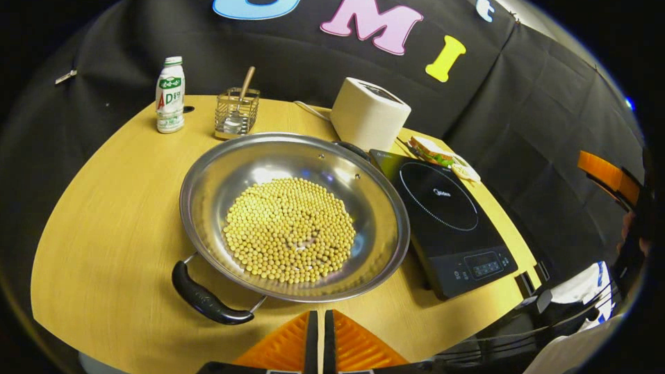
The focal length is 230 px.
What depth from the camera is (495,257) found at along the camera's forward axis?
1.005 feet

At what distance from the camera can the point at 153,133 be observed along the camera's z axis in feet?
1.209

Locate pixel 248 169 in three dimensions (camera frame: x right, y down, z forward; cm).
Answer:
(-12.1, -3.1, 30.6)

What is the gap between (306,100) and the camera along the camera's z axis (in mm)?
813

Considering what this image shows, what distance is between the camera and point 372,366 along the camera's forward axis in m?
0.068

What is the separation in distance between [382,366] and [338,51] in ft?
3.009

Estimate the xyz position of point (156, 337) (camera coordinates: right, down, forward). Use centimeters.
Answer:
(-17.6, 16.4, 11.6)

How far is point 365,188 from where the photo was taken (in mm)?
335

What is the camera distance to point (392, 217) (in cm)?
28.3

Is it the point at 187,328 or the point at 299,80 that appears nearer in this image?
the point at 187,328

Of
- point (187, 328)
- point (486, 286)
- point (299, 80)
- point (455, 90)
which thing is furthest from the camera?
point (455, 90)

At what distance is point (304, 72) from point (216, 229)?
73.7 centimetres

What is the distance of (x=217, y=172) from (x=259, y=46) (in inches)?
25.40

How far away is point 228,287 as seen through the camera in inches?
7.81

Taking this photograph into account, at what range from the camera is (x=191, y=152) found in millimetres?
364

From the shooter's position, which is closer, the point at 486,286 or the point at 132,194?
the point at 132,194

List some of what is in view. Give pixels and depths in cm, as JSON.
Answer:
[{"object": "toaster", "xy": [369, 113], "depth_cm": 46.5}, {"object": "cooktop", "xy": [449, 218], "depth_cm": 35.2}, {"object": "pot", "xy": [292, 218], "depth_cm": 28.9}]

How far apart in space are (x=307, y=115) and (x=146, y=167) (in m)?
0.505
